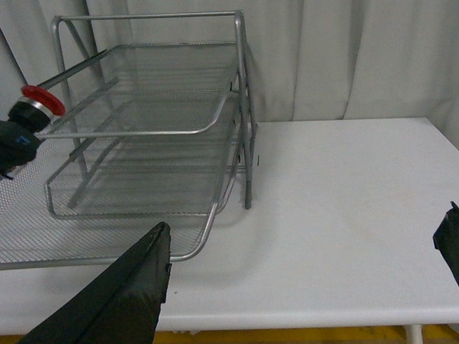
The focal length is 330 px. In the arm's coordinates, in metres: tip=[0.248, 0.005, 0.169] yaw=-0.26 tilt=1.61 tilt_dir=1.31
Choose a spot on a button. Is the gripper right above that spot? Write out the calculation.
Button: at (38, 103)
Spot straight below the gripper: below the picture
Error right in the picture ≈ -0.221 m
Error up in the picture ≈ 0.209 m
Picture right, in the arm's axes = (cos(yaw), sin(yaw)) = (cos(-0.26), sin(-0.26)) = (0.966, -0.257)
Picture up, in the arm's axes = (-sin(yaw), cos(yaw)) = (0.257, 0.966)
Move = error right × picture right + error up × picture up = -0.221 × (0.966, -0.257) + 0.209 × (0.257, 0.966) = (-0.160, 0.259) m
Target = tip + move = (0.248, 0.005) + (-0.160, 0.259) = (0.088, 0.264) m
Distance to move = √((-0.160)² + 0.259²) = 0.304 m
Lined up (within 0.02 m)? 0.304 ≥ 0.02, so no
